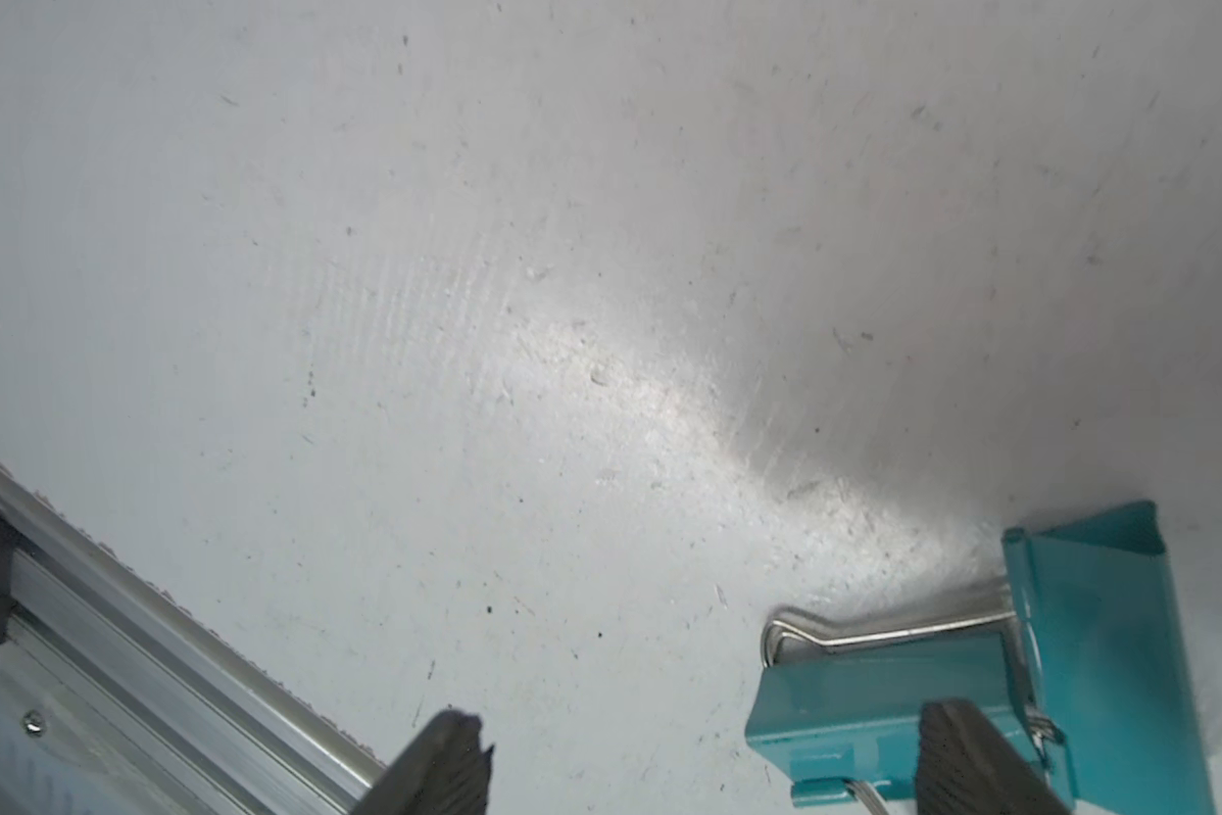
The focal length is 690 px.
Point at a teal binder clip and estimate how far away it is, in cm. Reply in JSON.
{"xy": [1067, 654], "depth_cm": 11.5}
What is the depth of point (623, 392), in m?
0.147
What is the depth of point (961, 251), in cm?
12.0
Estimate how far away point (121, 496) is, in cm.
21.0
